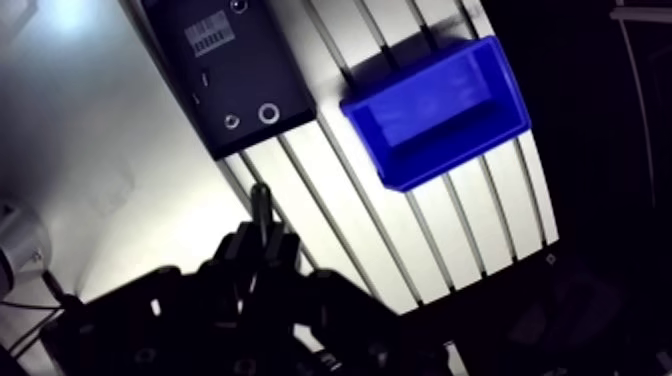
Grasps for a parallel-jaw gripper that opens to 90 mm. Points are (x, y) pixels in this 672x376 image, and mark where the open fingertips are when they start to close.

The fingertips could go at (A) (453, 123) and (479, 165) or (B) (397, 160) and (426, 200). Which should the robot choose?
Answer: A

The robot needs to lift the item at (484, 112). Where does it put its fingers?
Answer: [[386, 61], [415, 92]]

